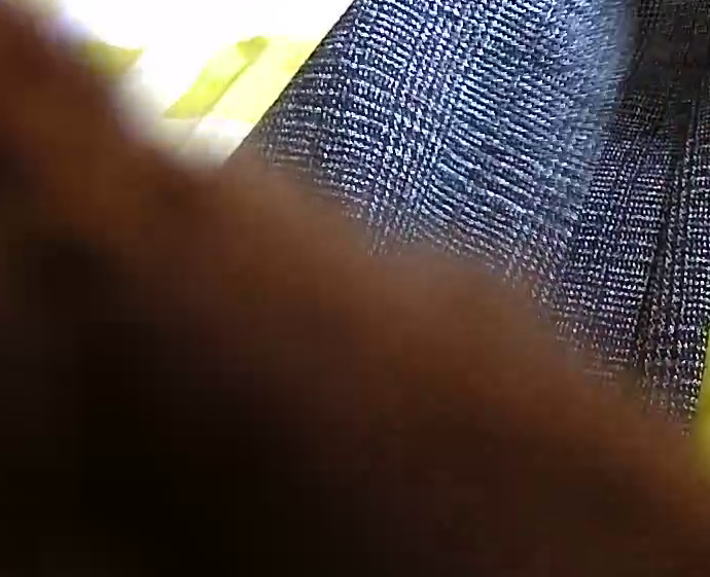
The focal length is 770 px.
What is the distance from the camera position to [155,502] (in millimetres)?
66

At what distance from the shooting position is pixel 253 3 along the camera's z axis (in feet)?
1.087

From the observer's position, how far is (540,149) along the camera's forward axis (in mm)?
167

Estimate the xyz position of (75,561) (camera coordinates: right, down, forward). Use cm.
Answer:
(-2.6, 2.5, 6.6)

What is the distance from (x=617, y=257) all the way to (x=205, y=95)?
0.190m

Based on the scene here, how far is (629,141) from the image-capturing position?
0.564ft

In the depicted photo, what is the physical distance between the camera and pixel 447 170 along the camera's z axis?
0.528 ft

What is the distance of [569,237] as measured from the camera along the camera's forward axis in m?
0.158

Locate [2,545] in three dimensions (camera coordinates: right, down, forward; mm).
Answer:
(-34, 25, 66)

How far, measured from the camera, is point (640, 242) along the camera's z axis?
0.153 meters

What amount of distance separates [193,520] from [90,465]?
11 mm

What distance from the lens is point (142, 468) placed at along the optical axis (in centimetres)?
6.7
